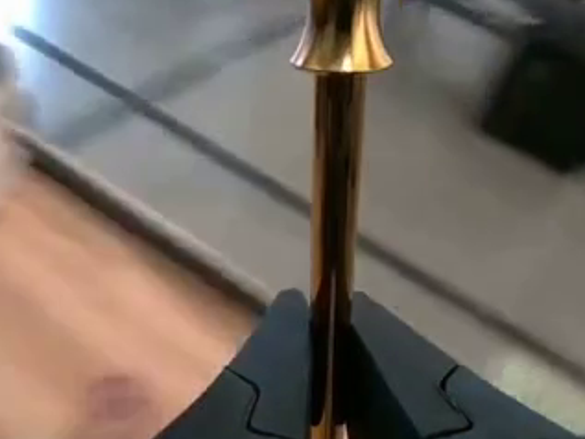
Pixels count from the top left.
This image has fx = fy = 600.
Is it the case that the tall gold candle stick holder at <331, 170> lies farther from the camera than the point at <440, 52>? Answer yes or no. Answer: No.
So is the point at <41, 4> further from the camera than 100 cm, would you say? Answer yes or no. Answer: Yes.
